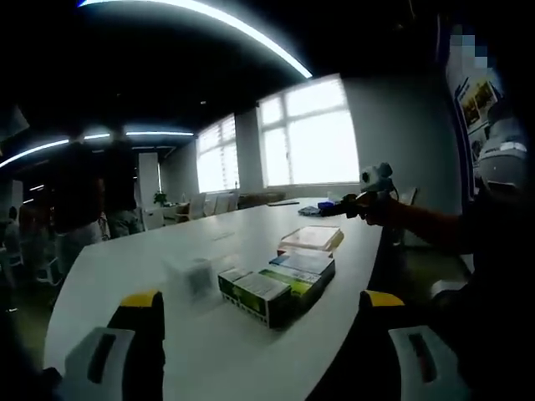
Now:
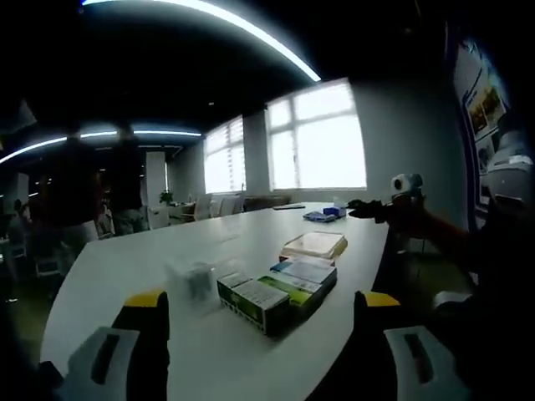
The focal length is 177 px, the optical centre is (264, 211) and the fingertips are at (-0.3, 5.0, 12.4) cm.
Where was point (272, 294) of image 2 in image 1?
[273, 286]
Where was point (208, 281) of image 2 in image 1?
[208, 277]
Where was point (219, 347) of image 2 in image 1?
[222, 341]
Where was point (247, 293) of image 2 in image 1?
[249, 286]
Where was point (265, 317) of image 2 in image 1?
[268, 309]
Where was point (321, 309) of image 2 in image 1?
[322, 299]
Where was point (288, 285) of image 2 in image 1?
[288, 277]
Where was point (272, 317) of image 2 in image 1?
[274, 308]
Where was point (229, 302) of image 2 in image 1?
[231, 295]
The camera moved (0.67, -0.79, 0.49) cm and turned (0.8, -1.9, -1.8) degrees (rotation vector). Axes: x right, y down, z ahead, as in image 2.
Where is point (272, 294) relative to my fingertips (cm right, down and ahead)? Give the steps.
In image 1: (273, 286)
Lens distortion: small
With the camera's turn undone = (273, 286) rotated by (-0.8, 1.9, 1.8) degrees = (277, 289)
Disparity in x = 277 - 272 = 5 px, too small to triangulate
Depth: about 23.9 cm
Right of the camera: about 1.2 cm
Down from the camera: about 12.1 cm
From the fingertips = (right, down, depth) - fingertips = (1.2, 12.1, 23.9) - (-0.3, 5.0, 12.4) = (1.5, 7.1, 11.5) cm
Between the fingers? no
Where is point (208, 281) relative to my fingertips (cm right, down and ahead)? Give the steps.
In image 1: (208, 277)
Lens distortion: small
With the camera's turn undone = (208, 277) rotated by (-0.8, 1.9, 1.8) degrees = (212, 277)
Disparity in x = 212 - 208 = 4 px, too small to triangulate
Depth: about 30.6 cm
Right of the camera: about -10.7 cm
Down from the camera: about 13.4 cm
From the fingertips = (right, down, depth) - fingertips = (-10.7, 13.4, 30.6) - (-0.3, 5.0, 12.4) = (-10.4, 8.4, 18.2) cm
Between the fingers? no
